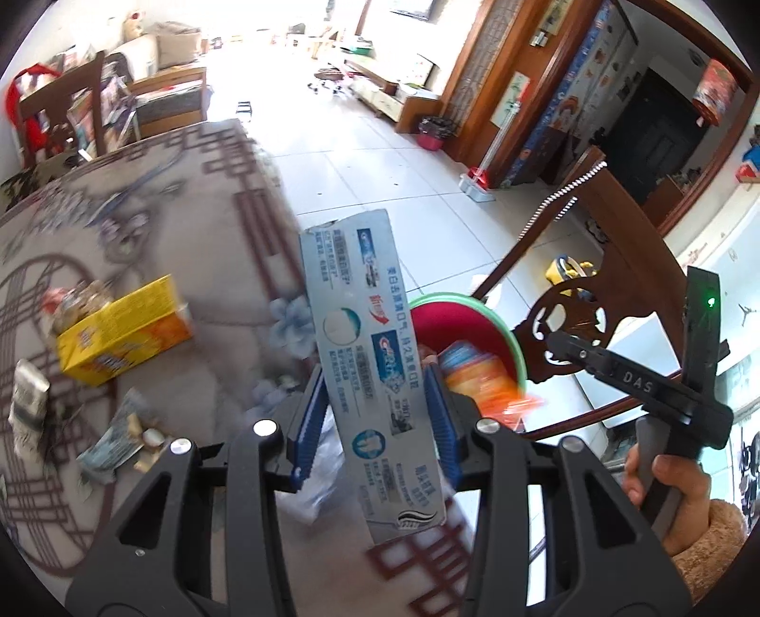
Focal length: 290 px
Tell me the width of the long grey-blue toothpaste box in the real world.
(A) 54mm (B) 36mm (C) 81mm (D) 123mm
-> (B) 36mm
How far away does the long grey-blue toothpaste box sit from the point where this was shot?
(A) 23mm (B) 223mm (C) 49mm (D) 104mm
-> (D) 104mm
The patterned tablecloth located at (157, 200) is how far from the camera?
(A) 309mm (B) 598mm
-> (A) 309mm
